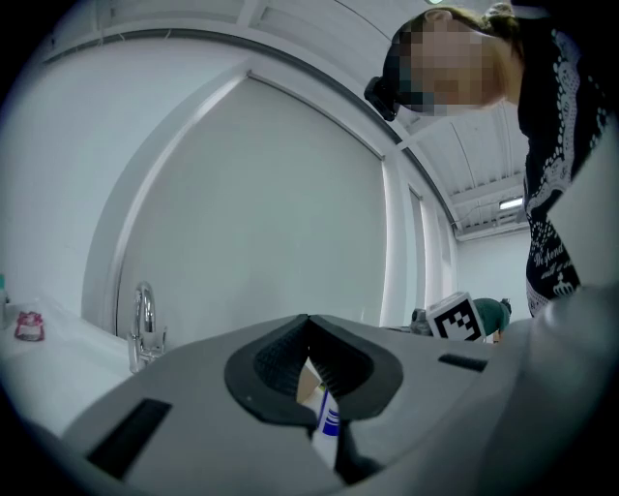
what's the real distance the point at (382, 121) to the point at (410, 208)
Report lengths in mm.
~1052 millimeters
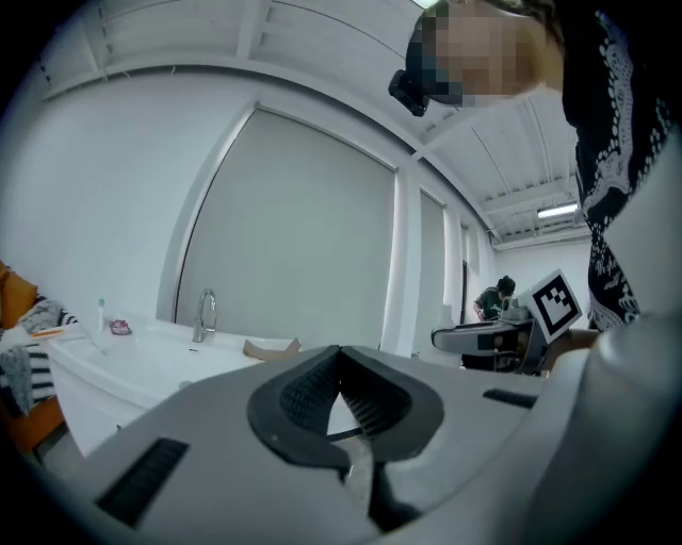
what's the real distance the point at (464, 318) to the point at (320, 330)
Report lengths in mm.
~2748 millimeters
